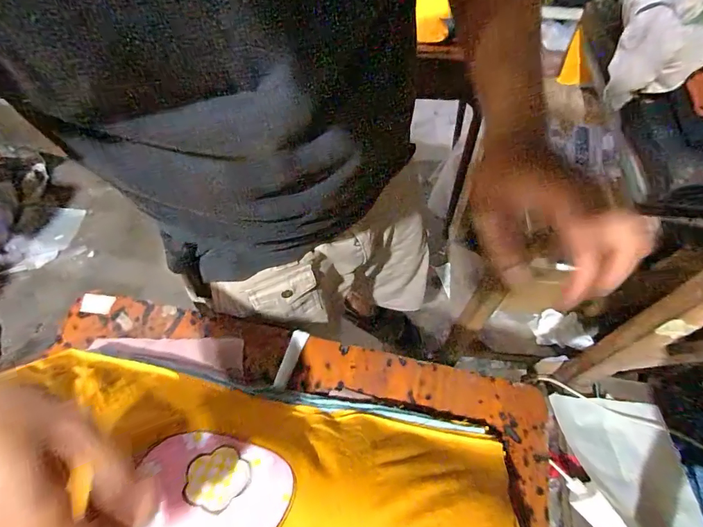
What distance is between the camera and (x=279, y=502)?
301mm

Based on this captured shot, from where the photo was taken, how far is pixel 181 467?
32.0cm

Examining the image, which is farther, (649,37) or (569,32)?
(569,32)

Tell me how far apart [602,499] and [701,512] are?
16.4 centimetres

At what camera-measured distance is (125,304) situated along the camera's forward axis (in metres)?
0.520

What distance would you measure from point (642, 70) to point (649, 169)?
124 mm

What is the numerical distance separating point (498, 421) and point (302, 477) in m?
0.242

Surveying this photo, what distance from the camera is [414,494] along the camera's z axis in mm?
317

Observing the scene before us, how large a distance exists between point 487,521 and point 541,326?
0.881m

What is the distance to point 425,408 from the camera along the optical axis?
0.448 meters

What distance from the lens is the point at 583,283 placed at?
0.259 m

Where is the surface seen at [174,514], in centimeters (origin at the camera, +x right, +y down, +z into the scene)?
(-13.0, 18.4, 29.6)

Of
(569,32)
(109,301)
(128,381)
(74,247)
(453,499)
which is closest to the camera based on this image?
(453,499)

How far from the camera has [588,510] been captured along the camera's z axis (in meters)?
0.463

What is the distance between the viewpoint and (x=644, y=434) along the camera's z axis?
53.4cm

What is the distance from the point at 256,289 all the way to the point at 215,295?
0.056 m

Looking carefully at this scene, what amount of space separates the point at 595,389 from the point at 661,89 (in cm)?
41.7

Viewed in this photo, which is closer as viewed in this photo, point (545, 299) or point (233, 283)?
point (233, 283)

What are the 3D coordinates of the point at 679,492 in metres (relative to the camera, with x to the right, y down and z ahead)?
(0.415, 0.289, 0.489)

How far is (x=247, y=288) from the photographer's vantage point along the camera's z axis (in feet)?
1.583

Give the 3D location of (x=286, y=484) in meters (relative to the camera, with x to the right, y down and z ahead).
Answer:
(-0.051, 0.172, 0.312)

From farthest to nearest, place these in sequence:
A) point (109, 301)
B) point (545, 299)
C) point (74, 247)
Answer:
point (74, 247) > point (545, 299) > point (109, 301)

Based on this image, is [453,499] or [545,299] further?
[545,299]
